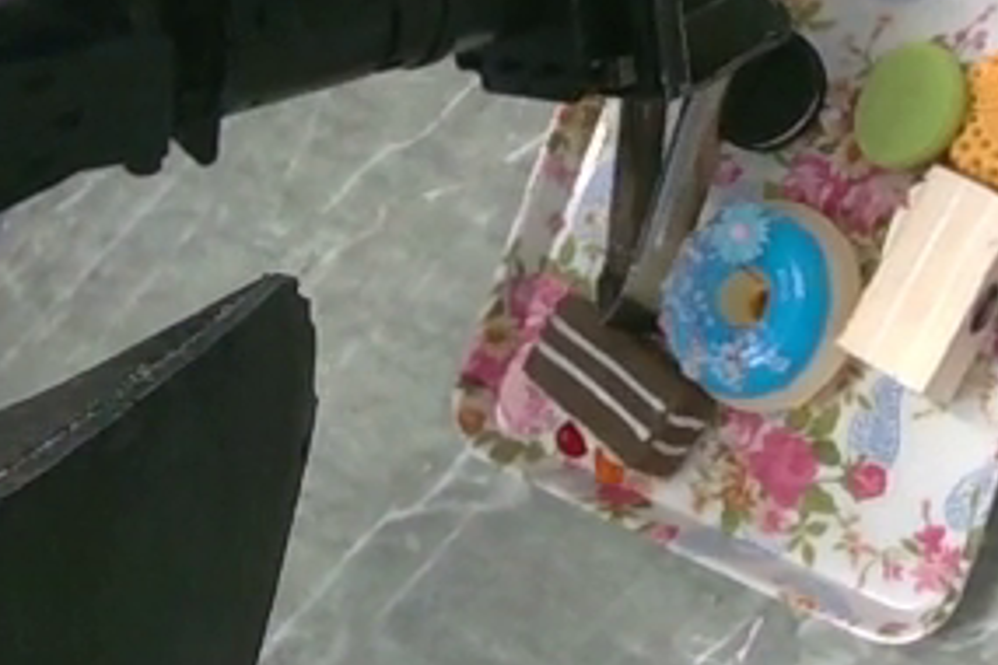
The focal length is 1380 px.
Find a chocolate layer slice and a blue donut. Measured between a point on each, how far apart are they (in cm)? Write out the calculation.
Chocolate layer slice: at (597, 372), depth ≈ 47.8 cm
Blue donut: at (754, 278), depth ≈ 45.0 cm
Gap in the image plane ≈ 6.4 cm
Depth gap = 47.8 - 45.0 = 2.8 cm
Total distance = √(gap in the image plane² + depth gap²) = √(6.4² + 2.8²) = 7.0 cm
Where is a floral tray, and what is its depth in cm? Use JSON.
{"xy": [845, 505], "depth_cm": 44.4}
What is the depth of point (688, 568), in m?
0.47
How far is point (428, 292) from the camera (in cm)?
57.0
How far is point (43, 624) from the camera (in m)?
0.09
